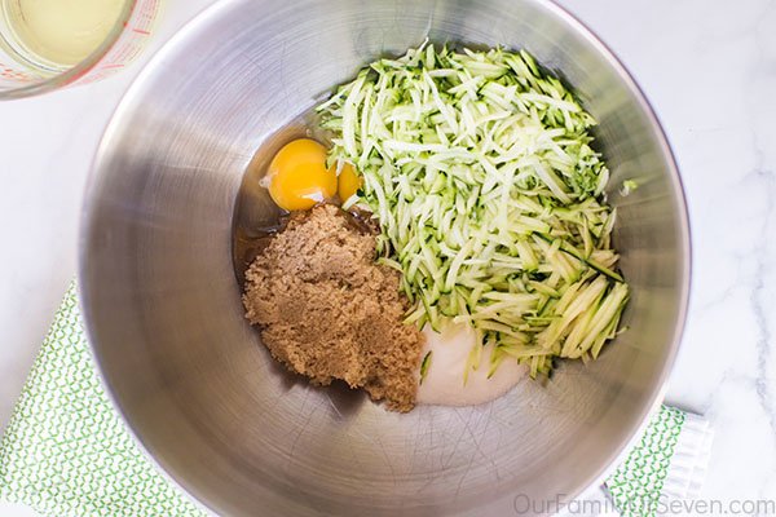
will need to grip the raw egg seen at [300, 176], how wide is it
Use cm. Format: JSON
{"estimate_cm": 3.8}
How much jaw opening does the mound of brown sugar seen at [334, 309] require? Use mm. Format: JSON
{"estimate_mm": 72}
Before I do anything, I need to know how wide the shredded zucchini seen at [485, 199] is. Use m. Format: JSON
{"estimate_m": 0.124}
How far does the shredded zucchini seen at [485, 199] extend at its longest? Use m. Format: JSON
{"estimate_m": 0.178}
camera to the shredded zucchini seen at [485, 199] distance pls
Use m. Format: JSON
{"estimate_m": 0.581}
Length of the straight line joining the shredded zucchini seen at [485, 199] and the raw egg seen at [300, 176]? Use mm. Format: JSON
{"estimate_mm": 99}
